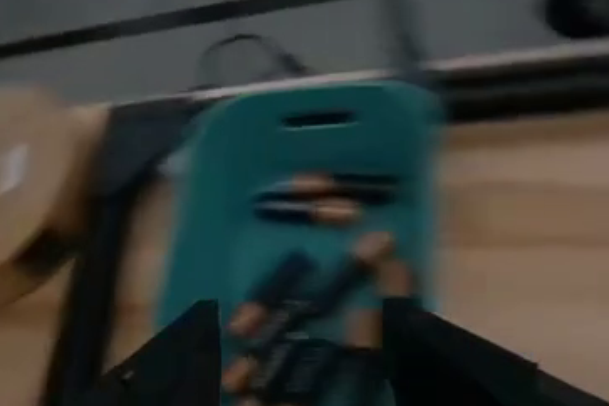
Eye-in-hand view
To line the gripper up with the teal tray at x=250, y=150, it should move 0.4 inches left and 0.1 inches up.
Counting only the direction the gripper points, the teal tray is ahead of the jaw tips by 6.2 inches.
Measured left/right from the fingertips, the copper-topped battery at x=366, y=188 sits 1.7 inches right.
